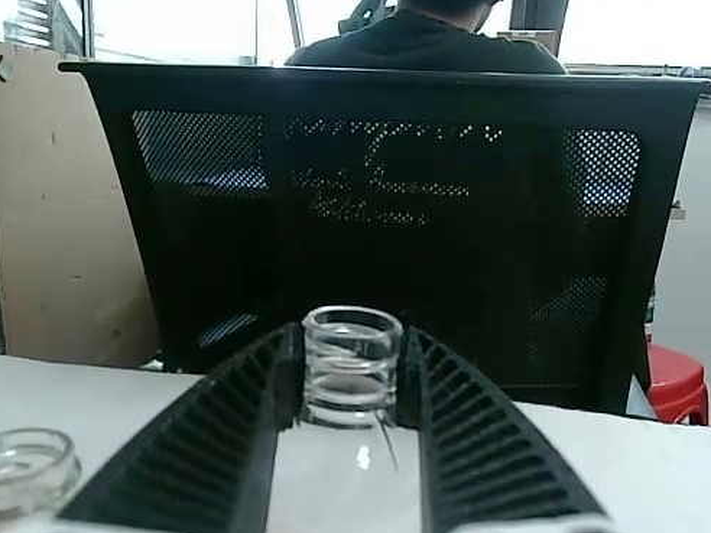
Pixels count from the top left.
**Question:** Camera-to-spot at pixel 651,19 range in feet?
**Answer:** Roughly 7.0 feet.

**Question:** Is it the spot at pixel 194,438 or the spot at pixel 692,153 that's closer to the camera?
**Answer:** The spot at pixel 194,438.

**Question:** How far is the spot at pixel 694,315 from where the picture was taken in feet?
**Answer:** Roughly 7.0 feet.

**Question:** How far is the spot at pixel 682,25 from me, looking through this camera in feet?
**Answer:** Roughly 7.0 feet.

